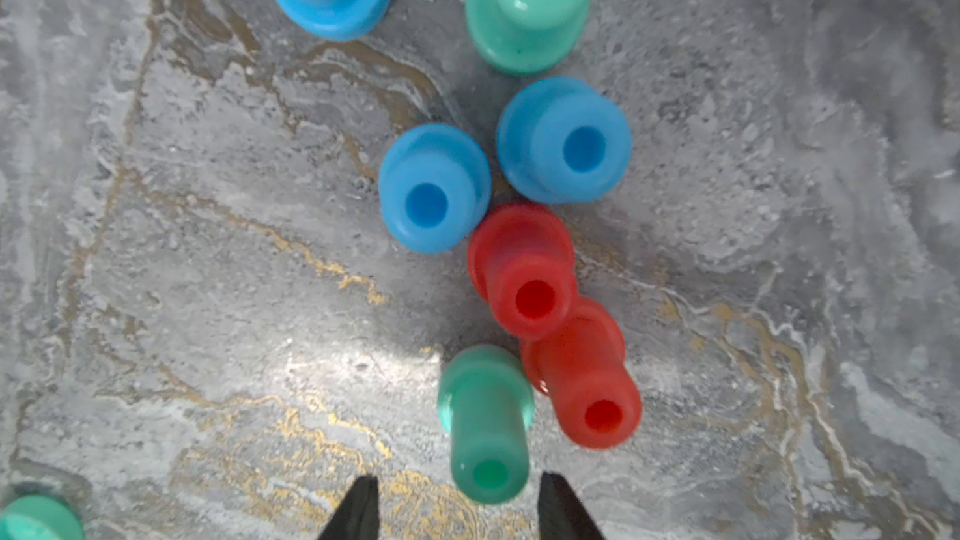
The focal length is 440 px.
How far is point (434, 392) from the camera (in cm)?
13.0
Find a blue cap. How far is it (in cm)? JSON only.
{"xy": [563, 132], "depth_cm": 7.5}
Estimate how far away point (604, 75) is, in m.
0.107
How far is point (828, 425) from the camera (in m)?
0.131
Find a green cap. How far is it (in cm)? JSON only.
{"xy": [33, 539], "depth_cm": 14.2}
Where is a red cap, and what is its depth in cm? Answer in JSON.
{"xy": [519, 259], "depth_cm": 8.5}
